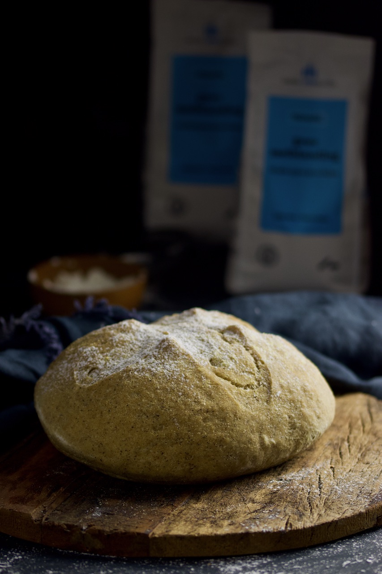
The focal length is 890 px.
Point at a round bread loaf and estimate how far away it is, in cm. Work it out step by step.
Location: (183, 400)
Edges: (34, 400), (332, 397)
Size in pixels = √((332 - 34)² + (400 - 397)²) = 298 px
Real size ≈ 20.5 cm
Depth = focal length · real size / size in pixels = 890 · 20.5 / 298 = 61.2 cm
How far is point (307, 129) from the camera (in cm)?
89.0
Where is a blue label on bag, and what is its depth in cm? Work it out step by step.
Location: (304, 165)
Edges: (300, 233), (308, 98)
Size in pixels = √((308 - 300)² + (233 - 98)²) = 135 px
Real size ≈ 13.6 cm
Depth = focal length · real size / size in pixels = 890 · 13.6 / 135 = 89.7 cm
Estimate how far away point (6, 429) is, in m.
0.64
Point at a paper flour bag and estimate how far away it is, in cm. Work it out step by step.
Location: (304, 163)
Edges: (294, 287), (313, 32)
Size in pixels = √((313 - 294)² + (287 - 32)²) = 256 px
Real size ≈ 25.8 cm
Depth = focal length · real size / size in pixels = 890 · 25.8 / 256 = 89.7 cm
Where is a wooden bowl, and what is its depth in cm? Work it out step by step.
Location: (86, 282)
Edges: (30, 284), (147, 280)
Size in pixels = √((147 - 30)² + (284 - 280)²) = 117 px
Real size ≈ 11.5 cm
Depth = focal length · real size / size in pixels = 890 · 11.5 / 117 = 87.5 cm
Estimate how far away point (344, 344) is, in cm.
74.3
